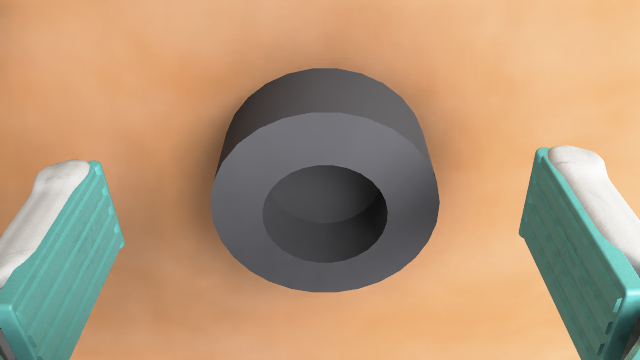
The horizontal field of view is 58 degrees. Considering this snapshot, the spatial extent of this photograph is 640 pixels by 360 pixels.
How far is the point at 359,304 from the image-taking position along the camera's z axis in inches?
9.01

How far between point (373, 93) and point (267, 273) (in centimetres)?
6.5

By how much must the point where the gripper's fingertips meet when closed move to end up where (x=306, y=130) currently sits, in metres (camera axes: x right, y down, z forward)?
(-0.003, -0.016, 0.015)

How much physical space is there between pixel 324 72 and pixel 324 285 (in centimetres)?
6.7

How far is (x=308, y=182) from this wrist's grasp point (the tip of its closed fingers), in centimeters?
4.6

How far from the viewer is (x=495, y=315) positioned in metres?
0.23

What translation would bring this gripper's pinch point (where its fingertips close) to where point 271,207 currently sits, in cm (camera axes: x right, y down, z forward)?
(-1.5, 0.5, 4.4)

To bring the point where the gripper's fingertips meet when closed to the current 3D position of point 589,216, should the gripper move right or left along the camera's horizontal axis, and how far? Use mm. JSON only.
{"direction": "right", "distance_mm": 50}

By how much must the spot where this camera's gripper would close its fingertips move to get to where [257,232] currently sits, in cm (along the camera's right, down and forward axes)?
(-1.8, 1.2, 3.4)

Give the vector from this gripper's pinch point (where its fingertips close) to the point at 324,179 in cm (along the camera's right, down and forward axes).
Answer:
(0.2, -0.4, 4.5)

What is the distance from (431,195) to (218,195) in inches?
2.37

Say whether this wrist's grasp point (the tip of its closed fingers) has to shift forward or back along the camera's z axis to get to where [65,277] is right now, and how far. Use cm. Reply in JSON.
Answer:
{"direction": "back", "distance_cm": 2.5}

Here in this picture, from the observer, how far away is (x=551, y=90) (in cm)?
17.5

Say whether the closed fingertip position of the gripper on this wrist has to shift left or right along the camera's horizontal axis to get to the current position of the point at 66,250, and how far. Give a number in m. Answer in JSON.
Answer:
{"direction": "left", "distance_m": 0.049}

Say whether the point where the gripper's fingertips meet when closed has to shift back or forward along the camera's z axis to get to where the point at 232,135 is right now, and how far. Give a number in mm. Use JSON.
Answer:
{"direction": "forward", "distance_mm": 29}

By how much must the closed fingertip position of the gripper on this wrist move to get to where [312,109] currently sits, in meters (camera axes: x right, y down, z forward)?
(-0.002, -0.022, 0.014)

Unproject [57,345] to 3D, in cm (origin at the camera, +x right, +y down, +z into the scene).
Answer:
(-5.0, 3.1, 11.0)

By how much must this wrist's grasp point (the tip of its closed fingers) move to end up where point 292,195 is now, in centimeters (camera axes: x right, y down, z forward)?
(-0.8, 0.2, 4.9)

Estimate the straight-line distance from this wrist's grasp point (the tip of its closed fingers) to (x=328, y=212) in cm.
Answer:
5.4

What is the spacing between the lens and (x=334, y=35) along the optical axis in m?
0.17
